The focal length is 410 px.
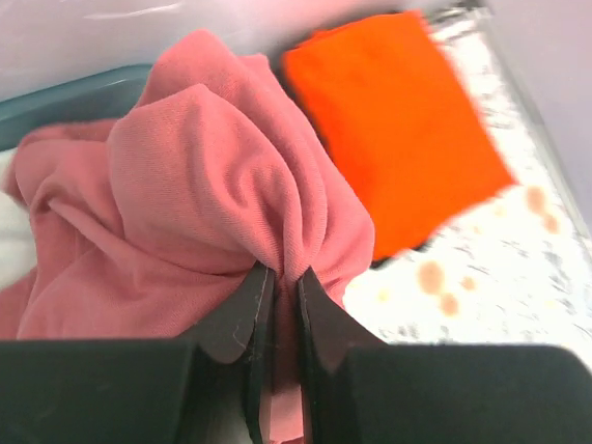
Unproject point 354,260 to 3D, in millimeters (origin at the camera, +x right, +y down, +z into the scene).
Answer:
(20, 13, 142)

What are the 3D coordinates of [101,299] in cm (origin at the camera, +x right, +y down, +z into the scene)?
(-7.0, 2.8, 14.5)

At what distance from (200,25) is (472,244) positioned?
15.28 inches

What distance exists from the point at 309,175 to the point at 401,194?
29.8cm

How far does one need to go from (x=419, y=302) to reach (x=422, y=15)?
37.8 cm

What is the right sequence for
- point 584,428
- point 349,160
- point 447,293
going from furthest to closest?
point 447,293 → point 349,160 → point 584,428

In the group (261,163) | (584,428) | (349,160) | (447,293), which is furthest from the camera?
(447,293)

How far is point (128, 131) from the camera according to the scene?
136mm

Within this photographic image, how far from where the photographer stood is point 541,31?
0.515m

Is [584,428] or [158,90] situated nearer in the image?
[584,428]

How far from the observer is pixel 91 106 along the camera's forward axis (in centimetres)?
31.5

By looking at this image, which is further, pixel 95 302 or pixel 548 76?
pixel 548 76

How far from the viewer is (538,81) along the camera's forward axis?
547mm

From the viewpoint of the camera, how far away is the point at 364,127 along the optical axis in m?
0.404

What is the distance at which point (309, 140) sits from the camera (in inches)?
5.62

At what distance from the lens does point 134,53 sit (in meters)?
0.297

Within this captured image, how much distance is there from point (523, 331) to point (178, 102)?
523 mm

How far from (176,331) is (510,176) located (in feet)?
1.497

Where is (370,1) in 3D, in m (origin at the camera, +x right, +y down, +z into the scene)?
(0.078, -0.229, 0.421)

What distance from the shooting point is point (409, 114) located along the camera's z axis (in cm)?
42.4

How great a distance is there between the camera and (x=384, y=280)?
450 millimetres

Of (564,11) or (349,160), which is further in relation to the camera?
(564,11)

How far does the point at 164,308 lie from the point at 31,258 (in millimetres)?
213
